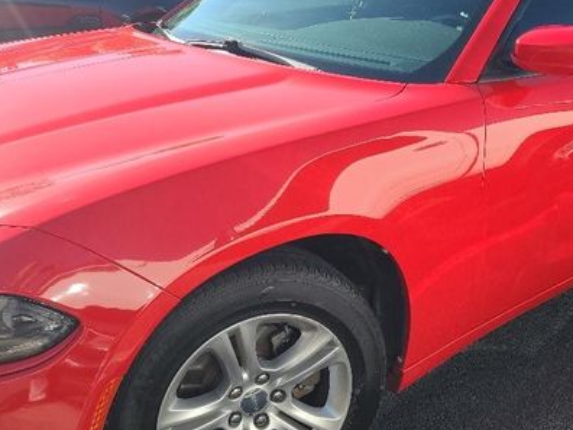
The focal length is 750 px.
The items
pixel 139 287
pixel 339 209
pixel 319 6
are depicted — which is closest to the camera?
pixel 139 287

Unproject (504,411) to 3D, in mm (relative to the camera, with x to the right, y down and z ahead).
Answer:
(740, 668, 2529)

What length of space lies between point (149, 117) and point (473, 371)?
61.1 inches

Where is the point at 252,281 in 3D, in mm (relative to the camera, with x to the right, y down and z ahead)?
(-79, 155, 1756)

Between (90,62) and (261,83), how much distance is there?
67 cm

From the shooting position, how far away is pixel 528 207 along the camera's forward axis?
2321 millimetres

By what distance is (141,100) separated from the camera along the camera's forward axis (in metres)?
2.10

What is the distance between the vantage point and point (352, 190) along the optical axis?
6.17 feet

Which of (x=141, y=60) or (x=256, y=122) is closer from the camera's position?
(x=256, y=122)

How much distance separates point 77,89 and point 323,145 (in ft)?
2.69

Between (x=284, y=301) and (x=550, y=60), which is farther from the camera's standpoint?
(x=550, y=60)

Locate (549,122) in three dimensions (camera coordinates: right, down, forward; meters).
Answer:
(0.82, -0.29, 2.32)

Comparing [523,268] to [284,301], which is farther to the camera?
[523,268]

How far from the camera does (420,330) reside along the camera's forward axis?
2190 mm

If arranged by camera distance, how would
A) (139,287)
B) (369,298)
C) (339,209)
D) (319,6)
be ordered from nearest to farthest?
(139,287)
(339,209)
(369,298)
(319,6)

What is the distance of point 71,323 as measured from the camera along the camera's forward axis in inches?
59.8

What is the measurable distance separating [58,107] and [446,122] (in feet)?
3.50

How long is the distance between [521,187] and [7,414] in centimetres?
156

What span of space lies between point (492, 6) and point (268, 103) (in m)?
0.84

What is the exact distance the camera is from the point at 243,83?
2205mm

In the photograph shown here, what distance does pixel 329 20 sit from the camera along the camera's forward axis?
2.63 meters

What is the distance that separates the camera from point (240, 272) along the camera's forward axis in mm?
1749

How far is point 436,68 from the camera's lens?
2.22 metres
